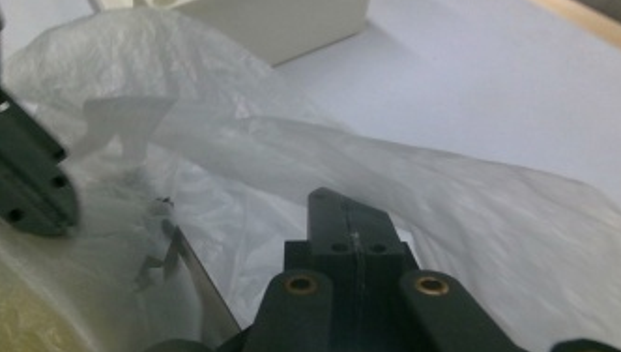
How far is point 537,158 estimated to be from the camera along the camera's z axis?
0.896 feet

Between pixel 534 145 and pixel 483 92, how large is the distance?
0.188ft

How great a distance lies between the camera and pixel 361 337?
0.08 metres

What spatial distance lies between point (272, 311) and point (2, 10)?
18.44 inches

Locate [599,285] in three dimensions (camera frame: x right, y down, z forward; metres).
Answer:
(0.154, 0.058, 0.214)

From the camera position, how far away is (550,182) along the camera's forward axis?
0.26 metres

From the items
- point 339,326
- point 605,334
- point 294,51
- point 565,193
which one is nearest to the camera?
point 339,326

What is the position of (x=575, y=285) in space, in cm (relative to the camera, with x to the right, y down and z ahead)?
(13.9, 5.8, 21.2)

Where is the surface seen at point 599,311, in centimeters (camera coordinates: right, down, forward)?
(14.8, 7.0, 20.6)

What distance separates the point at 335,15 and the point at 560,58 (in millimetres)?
186

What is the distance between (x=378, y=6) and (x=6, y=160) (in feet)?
1.19

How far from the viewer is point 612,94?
309 mm

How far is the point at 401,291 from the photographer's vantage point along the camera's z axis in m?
0.07

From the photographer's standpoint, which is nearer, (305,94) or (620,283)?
(620,283)

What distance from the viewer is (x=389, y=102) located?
12.13 inches

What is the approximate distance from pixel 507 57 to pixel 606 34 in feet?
0.36

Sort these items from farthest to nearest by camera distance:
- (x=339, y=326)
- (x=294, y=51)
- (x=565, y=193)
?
(x=294, y=51) → (x=565, y=193) → (x=339, y=326)

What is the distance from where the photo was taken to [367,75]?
327mm

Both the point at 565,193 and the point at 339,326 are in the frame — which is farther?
the point at 565,193

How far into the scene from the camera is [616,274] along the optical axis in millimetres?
220

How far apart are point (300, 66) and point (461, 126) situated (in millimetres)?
134

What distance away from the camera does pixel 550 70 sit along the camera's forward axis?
0.33 metres
